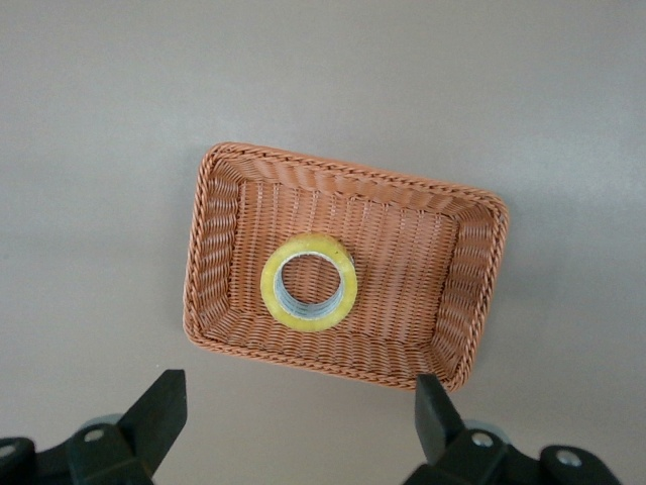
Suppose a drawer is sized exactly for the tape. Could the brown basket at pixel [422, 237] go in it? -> No
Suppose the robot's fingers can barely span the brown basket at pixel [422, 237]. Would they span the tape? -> Yes
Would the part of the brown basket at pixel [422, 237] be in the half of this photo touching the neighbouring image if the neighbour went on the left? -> No
